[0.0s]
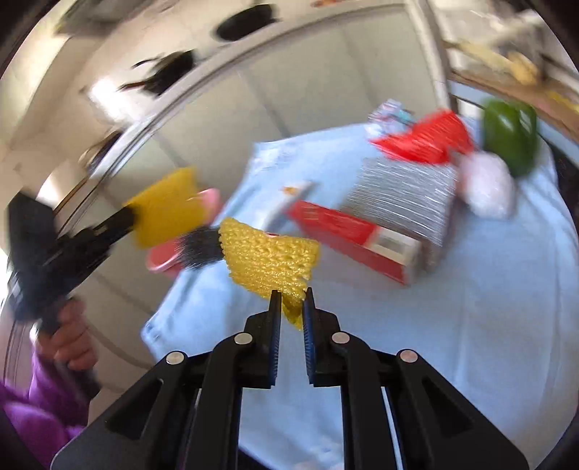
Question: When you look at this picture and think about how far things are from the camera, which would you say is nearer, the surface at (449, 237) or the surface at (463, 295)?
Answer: The surface at (463, 295)

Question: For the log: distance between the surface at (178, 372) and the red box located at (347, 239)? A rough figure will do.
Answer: 15 centimetres

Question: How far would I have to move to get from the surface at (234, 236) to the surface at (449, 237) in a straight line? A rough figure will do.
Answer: 18 centimetres

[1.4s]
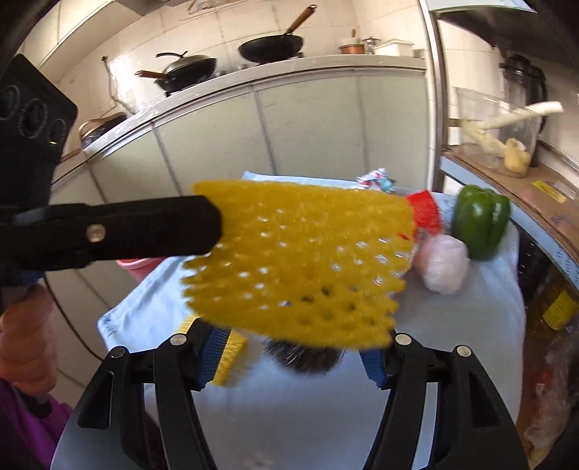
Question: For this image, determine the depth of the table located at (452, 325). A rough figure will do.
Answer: 16 centimetres

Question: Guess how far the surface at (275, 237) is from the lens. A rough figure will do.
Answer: 6 centimetres

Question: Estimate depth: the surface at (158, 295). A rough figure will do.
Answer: 28 centimetres

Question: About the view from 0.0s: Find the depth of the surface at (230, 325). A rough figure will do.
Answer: 22 centimetres

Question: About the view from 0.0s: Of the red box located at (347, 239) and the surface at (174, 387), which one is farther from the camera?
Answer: The red box located at (347, 239)

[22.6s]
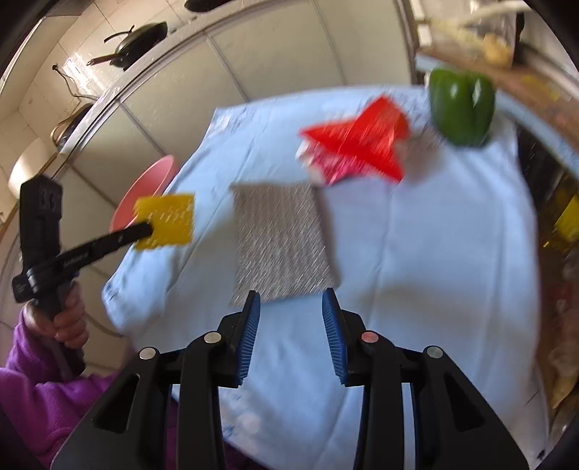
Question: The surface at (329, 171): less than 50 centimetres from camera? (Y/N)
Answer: Y

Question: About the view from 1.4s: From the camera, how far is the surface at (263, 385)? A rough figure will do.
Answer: 17 centimetres

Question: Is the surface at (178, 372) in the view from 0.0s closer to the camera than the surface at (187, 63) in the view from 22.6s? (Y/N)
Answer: Y

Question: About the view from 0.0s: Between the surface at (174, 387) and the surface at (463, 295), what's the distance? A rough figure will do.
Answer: 18 centimetres

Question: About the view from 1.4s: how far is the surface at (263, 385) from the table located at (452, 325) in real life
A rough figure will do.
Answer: 19 centimetres

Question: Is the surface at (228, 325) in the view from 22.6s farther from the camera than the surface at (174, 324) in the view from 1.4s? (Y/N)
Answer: N

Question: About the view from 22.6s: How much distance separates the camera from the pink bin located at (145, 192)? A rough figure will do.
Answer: 49 centimetres

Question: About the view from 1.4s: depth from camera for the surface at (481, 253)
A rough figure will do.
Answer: 19 centimetres

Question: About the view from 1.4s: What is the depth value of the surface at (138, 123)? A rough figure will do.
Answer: 60 centimetres

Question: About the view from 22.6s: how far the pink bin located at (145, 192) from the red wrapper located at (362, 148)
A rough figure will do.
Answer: 55 centimetres

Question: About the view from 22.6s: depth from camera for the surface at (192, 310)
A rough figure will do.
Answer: 19 centimetres

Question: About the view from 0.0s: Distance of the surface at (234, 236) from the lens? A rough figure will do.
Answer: 15 centimetres

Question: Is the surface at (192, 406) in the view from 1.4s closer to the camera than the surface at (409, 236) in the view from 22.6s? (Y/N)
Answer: Y

